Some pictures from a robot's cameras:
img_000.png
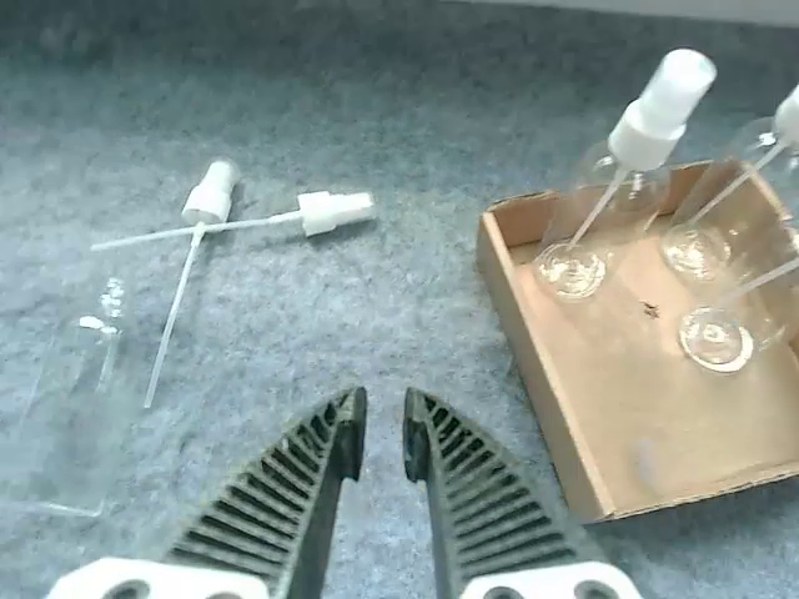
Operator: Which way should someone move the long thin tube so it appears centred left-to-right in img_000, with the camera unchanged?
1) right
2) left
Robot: 1) right
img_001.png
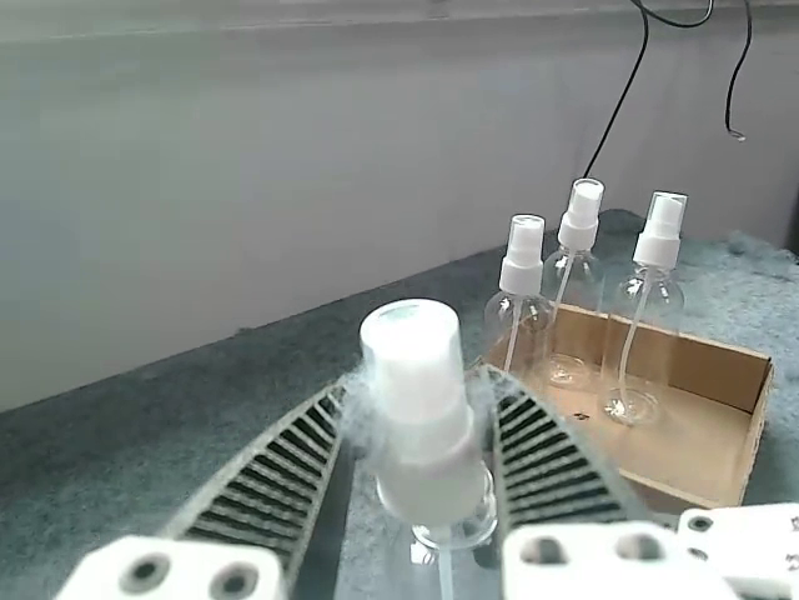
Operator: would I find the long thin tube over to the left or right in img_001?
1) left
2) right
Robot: 2) right
